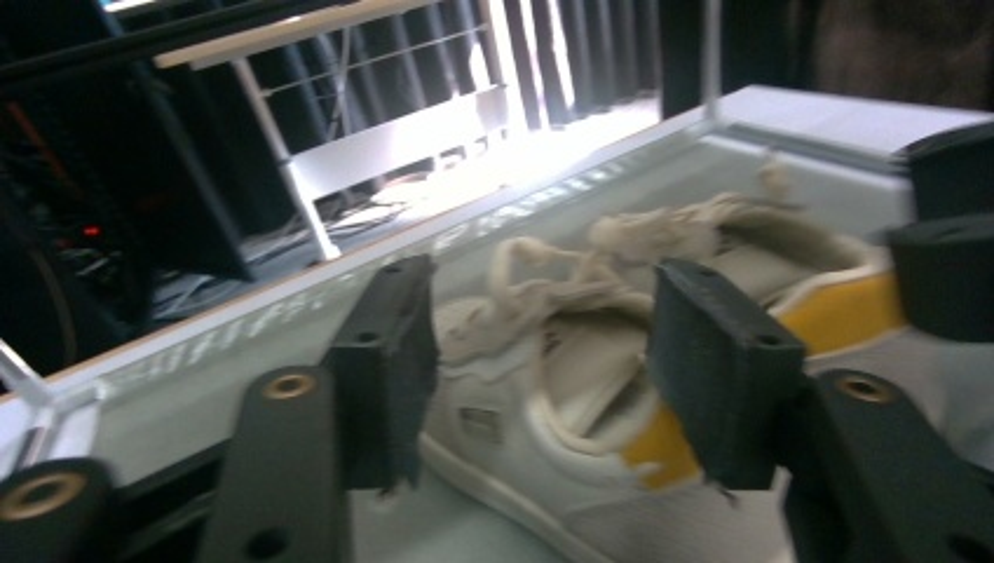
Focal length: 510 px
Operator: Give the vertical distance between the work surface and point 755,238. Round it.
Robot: 5cm
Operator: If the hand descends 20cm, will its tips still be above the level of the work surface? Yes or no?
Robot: no
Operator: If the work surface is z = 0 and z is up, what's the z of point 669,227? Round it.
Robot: 7cm
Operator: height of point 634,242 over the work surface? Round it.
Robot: 6cm
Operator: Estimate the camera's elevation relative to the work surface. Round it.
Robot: 16cm
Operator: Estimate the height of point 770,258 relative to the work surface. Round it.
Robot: 5cm
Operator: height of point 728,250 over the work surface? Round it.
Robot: 5cm
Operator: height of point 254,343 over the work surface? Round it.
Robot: 0cm
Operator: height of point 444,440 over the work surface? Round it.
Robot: 2cm
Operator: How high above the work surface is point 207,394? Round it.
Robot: 0cm
